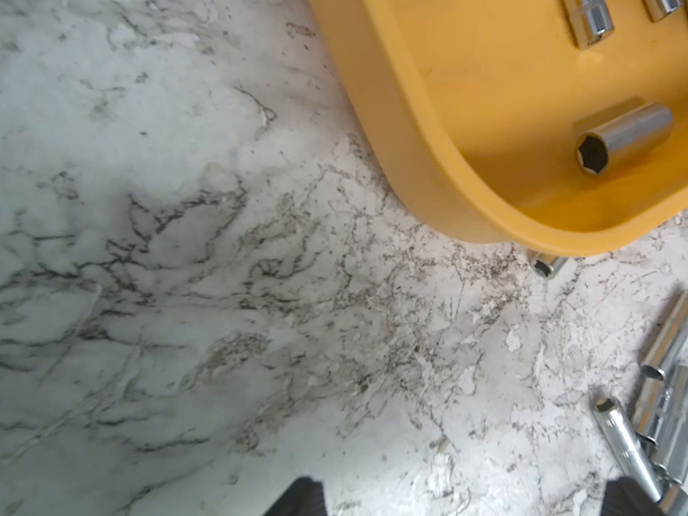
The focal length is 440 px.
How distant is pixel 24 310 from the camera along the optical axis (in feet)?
0.439

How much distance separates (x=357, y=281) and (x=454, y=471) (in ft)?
0.240

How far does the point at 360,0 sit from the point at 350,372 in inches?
4.03

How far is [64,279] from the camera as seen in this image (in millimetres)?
136

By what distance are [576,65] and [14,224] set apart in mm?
202

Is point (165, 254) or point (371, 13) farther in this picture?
point (165, 254)

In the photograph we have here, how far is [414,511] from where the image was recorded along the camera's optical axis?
149 mm

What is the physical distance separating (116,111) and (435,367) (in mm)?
122

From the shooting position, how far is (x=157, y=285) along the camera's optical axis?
0.459 feet

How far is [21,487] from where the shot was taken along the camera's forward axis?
0.131 m

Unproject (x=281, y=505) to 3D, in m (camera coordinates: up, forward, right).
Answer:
(-0.044, 0.088, -0.011)

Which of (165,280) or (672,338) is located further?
(672,338)

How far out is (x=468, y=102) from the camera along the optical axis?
0.163 metres

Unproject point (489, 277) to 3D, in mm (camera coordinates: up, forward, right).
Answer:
(-7, 162, 57)

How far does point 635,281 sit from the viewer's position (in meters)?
0.177

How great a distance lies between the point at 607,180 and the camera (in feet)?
0.540

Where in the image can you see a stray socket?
(547, 263)

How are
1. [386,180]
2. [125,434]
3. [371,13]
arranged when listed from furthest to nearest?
[386,180], [125,434], [371,13]
